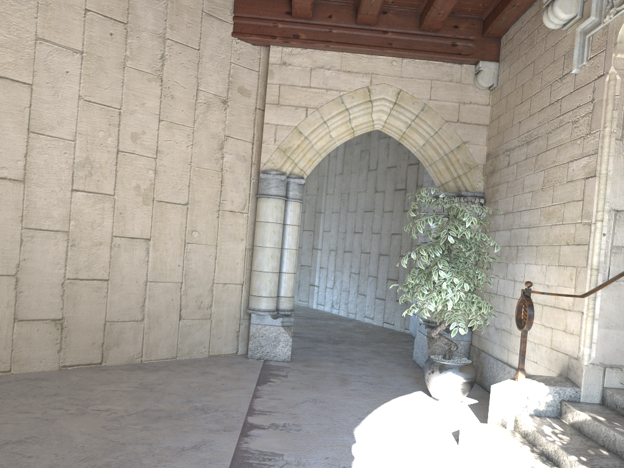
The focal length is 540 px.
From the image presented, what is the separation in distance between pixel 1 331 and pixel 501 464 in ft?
11.0

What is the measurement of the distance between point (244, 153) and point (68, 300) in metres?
2.05

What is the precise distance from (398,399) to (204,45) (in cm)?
339

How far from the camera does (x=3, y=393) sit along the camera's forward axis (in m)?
3.38

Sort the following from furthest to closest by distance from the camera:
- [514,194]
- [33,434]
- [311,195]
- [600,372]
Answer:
1. [311,195]
2. [514,194]
3. [600,372]
4. [33,434]

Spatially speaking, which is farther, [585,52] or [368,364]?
[368,364]

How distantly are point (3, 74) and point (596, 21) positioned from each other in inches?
152

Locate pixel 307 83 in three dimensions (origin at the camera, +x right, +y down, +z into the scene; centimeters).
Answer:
(-4, -165, 506)

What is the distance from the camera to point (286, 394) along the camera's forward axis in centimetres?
392

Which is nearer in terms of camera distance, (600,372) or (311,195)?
(600,372)

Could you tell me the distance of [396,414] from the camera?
366cm

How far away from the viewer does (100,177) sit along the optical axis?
4177 mm

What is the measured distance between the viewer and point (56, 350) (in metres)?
4.04

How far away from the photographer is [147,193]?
4454mm

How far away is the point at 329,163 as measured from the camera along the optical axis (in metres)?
9.87

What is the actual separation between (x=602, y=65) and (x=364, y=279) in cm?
577

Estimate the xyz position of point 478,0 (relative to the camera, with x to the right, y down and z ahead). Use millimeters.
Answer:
(1433, -2234, 4660)

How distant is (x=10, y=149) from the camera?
374 centimetres

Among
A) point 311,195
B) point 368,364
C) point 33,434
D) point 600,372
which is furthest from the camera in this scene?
point 311,195

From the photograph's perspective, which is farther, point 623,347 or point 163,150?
point 163,150

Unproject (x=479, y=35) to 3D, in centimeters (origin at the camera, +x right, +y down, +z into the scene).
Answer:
(155, -207, 498)

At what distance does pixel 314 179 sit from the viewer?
10186mm

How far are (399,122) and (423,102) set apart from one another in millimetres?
299
